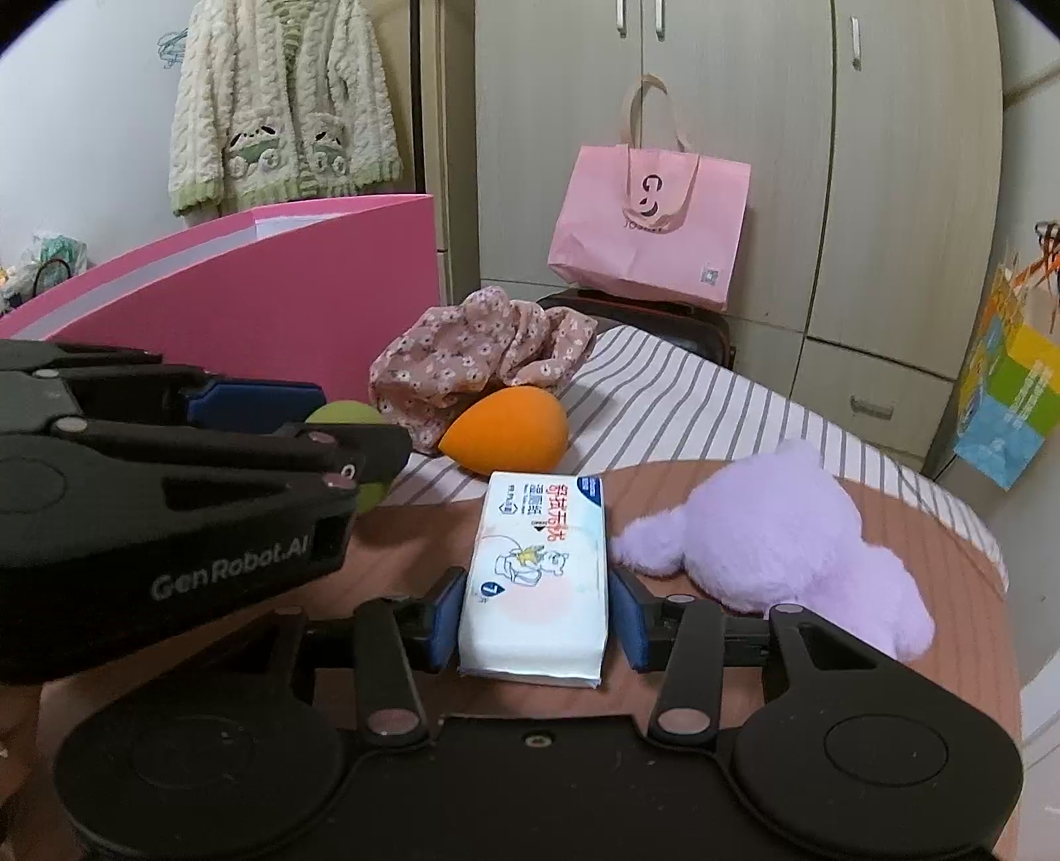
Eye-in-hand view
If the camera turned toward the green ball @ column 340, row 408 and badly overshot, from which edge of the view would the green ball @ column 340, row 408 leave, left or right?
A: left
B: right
B
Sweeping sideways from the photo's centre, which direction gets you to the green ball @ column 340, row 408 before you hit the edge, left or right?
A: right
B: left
B
